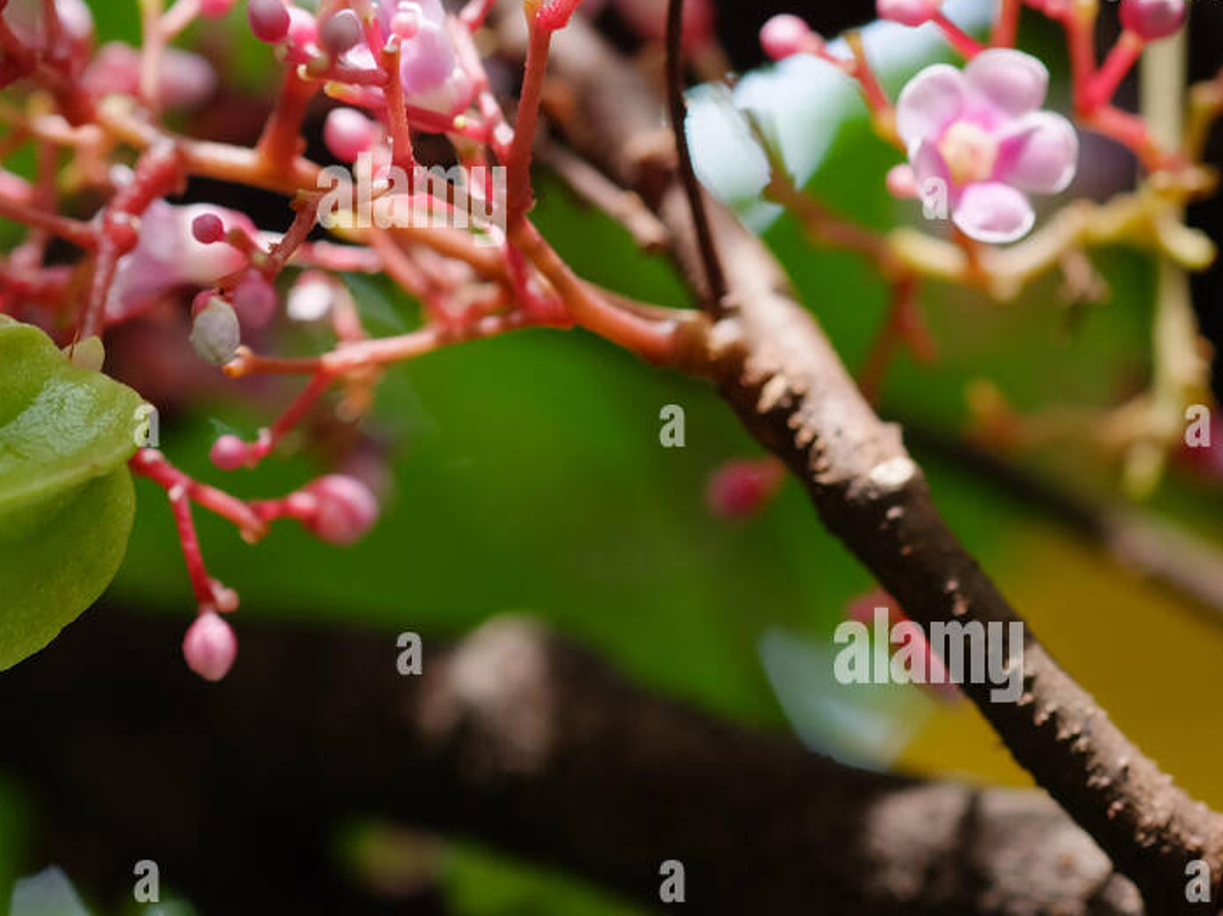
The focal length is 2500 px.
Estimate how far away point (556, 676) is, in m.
0.241
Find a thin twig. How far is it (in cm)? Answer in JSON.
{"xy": [678, 4], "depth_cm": 15.2}
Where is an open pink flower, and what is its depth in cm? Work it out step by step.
Position in the image: (987, 142)
Opposite edges: (952, 67), (1027, 232)
Size in the image = sqrt((1027 - 952)**2 + (232 - 67)**2) = 181 px
Physical size ~ 1.2 cm
Depth = focal length * physical size / size in the image = 2500 * 1.2 / 181 = 16.6 cm
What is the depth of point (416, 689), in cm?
25.2
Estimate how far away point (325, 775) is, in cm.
25.8
